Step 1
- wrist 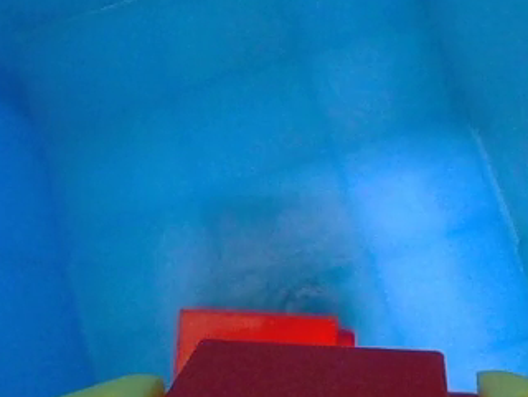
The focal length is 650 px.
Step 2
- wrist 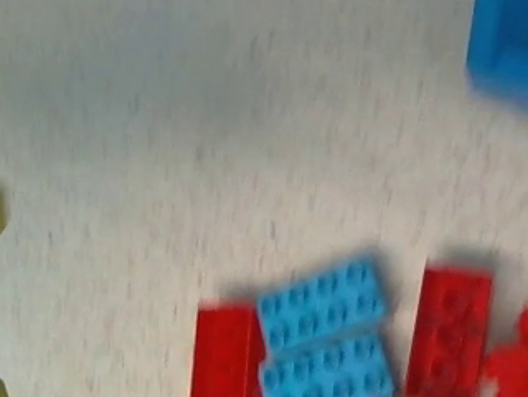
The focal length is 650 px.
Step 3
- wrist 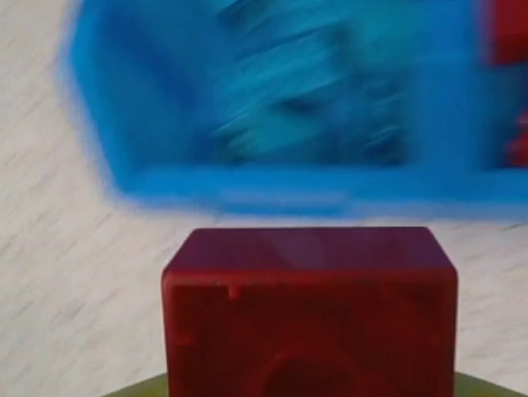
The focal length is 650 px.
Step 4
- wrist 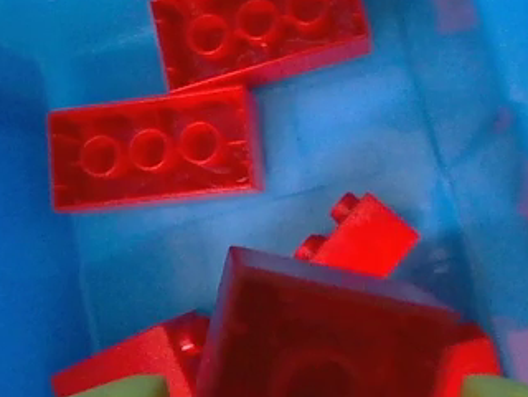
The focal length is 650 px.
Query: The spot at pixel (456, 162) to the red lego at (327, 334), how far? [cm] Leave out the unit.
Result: 10
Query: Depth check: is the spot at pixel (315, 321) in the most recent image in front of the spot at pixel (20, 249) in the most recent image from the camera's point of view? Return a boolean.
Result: True
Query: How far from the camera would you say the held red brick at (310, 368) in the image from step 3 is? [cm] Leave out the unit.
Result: 7
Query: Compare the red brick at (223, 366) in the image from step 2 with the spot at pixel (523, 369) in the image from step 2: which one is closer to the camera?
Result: spot at pixel (523, 369) in the image from step 2
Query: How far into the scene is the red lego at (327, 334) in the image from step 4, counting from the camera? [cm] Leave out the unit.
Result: 9
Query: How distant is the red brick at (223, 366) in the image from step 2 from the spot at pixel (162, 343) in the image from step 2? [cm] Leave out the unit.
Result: 6
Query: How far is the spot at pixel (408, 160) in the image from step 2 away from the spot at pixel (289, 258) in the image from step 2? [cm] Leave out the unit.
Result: 9
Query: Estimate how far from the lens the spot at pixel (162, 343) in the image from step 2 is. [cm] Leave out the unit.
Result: 38
